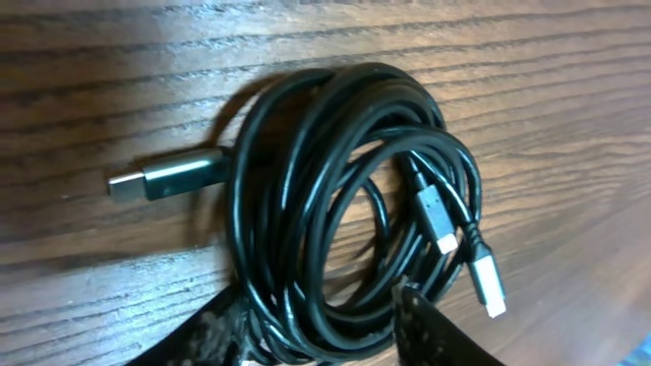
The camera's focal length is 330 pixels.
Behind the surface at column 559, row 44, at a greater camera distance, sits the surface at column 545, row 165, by 33 millimetres.
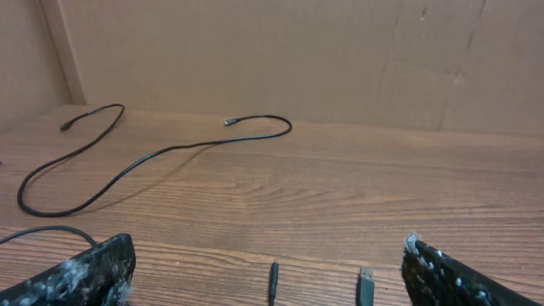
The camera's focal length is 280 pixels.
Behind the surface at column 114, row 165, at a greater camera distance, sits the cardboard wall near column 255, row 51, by 123 millimetres.
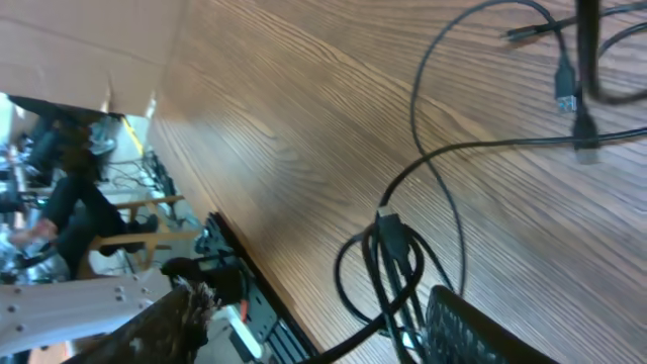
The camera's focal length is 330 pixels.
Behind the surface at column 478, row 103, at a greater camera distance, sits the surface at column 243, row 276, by 204 millimetres.
